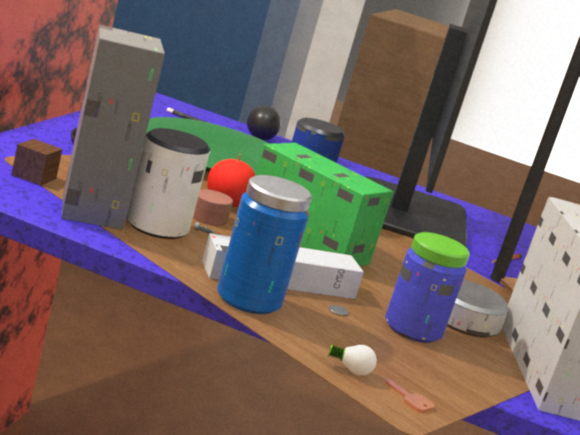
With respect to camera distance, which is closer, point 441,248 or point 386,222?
point 441,248

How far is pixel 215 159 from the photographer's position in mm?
1478

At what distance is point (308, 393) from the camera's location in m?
2.43

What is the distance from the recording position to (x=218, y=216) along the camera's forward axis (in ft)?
4.02

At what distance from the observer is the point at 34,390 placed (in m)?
2.11

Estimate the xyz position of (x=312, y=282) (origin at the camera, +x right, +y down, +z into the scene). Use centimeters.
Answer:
(2.4, 7.1, 110.8)

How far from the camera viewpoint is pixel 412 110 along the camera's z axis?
12.513 ft

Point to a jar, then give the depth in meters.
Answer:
(264, 244), 0.991 meters

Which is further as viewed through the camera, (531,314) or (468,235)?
(468,235)

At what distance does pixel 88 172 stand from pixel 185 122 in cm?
47.8

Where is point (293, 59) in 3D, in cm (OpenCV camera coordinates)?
(0.9, -45.3, 289.9)

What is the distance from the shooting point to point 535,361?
3.395ft

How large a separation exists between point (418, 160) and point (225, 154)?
29.0cm

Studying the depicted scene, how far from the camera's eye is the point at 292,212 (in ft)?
3.25

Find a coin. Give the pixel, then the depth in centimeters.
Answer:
(338,310), 108.4 centimeters

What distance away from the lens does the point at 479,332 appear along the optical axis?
3.674 feet

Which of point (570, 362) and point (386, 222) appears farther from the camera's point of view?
point (386, 222)

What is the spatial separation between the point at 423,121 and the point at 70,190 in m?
0.55

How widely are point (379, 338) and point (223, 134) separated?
2.035 ft
